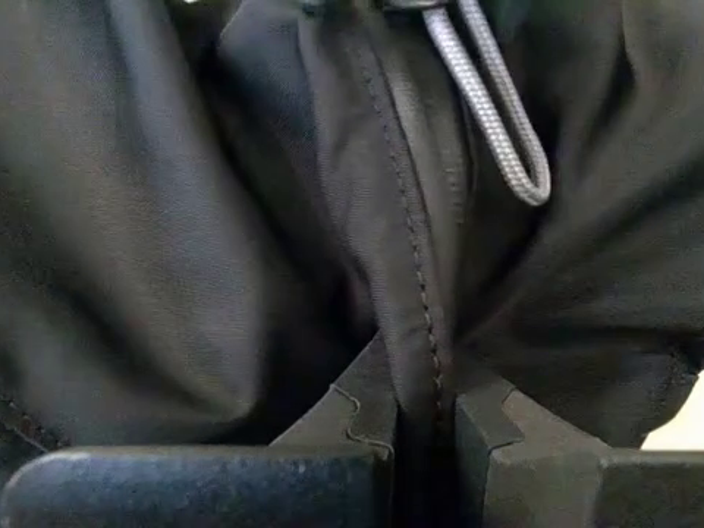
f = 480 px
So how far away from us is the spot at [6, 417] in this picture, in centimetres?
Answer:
10 cm
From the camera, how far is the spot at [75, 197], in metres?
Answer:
0.11 m
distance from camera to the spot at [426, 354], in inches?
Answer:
3 in
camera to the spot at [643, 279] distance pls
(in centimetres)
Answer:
11 cm
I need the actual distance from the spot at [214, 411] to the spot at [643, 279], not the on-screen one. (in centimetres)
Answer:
10 cm
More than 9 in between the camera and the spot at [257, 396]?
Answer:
No
